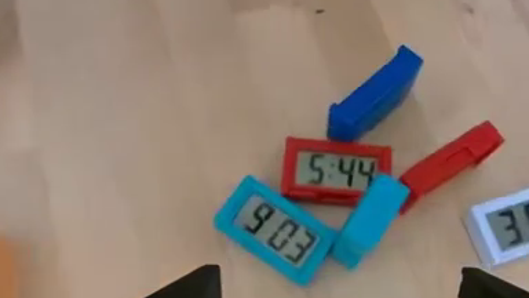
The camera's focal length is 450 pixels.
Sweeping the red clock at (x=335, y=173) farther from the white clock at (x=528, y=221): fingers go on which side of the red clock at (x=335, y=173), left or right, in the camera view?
right
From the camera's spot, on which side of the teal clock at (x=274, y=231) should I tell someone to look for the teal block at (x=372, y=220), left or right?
right
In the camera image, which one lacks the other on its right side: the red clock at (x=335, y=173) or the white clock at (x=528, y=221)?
the white clock
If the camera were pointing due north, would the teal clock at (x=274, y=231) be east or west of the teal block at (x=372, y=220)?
west
